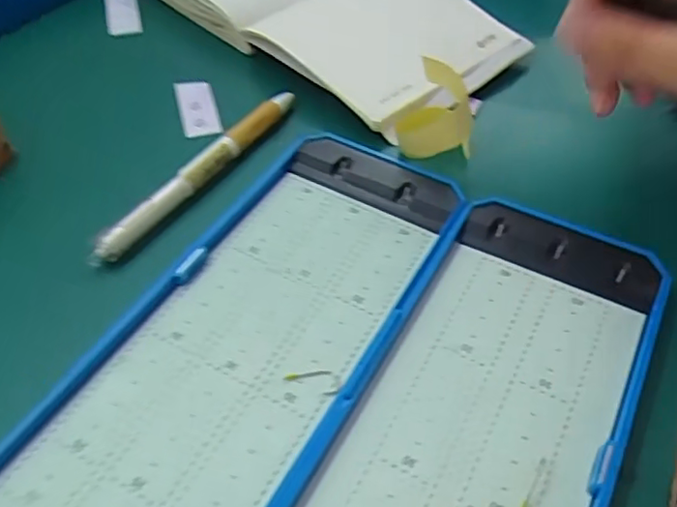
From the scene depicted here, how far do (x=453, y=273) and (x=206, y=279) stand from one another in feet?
0.339

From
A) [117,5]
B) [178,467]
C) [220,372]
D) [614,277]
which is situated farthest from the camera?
[117,5]

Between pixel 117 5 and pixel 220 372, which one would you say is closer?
pixel 220 372

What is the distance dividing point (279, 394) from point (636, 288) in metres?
0.151

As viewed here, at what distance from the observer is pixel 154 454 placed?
0.209 metres

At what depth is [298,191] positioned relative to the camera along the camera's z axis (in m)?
0.296

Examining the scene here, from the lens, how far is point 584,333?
245 mm

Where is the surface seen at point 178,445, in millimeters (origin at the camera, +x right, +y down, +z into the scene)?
(-54, 65, 211)

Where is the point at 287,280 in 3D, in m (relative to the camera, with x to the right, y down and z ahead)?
(-0.021, 0.011, 0.260)

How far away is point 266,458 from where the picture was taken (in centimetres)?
21.0

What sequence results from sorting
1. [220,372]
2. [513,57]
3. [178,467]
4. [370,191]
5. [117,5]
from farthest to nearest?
1. [117,5]
2. [513,57]
3. [370,191]
4. [220,372]
5. [178,467]

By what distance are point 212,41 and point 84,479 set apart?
0.944 ft

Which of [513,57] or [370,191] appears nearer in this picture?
[370,191]

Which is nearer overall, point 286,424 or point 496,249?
point 286,424

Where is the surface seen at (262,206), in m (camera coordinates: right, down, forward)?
(-0.035, -0.022, 0.289)

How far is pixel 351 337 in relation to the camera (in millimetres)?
243

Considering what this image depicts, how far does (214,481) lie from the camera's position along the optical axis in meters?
0.204

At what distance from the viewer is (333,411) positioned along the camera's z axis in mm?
216

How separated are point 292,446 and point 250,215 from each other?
0.112 metres

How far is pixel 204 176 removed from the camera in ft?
0.980

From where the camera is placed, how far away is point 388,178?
0.972 ft

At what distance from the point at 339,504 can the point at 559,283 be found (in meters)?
0.130
